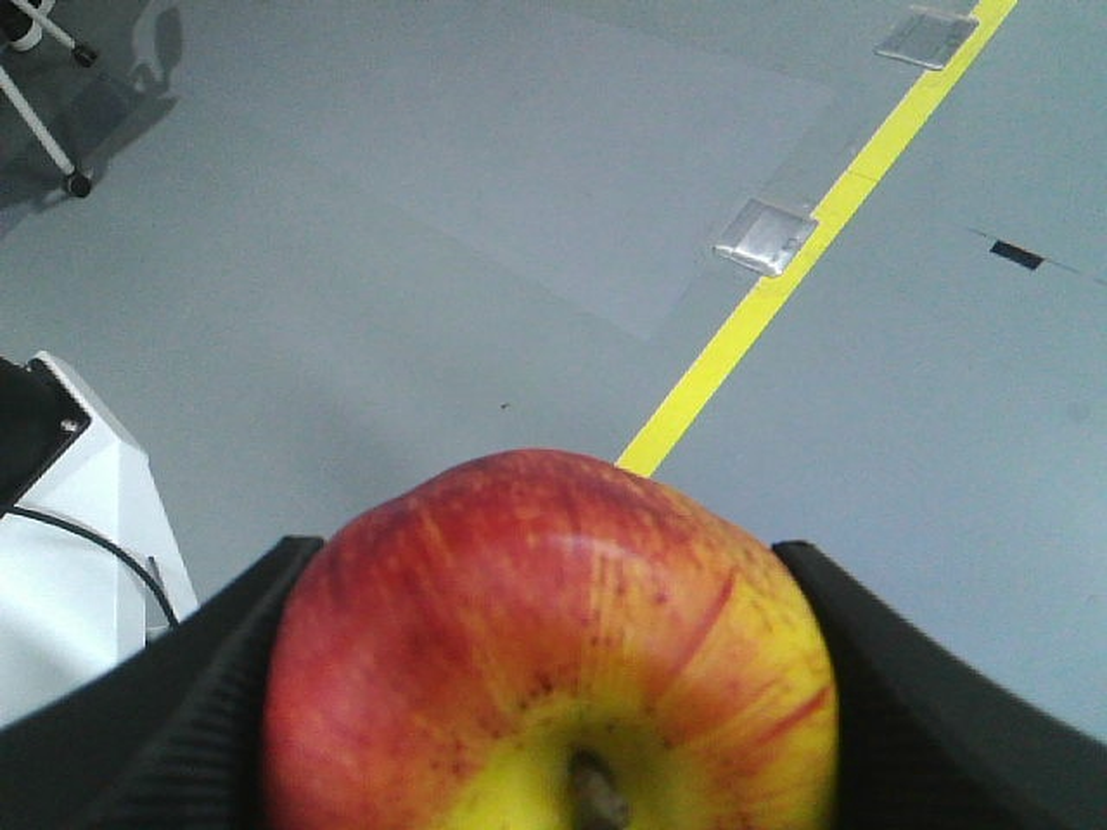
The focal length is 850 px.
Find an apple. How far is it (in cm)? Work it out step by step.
Position in the image: (537, 644)
Edges: (277, 639), (820, 639)
Span in the image = 820 − 277 = 543 px
True span ≈ 6.1 cm
Distance from the camera = focal length × true span ÷ span in the image = 850 × 6.1 ÷ 543 = 9.5 cm
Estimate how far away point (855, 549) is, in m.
1.077
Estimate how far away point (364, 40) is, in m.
2.005
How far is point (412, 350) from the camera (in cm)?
148.8
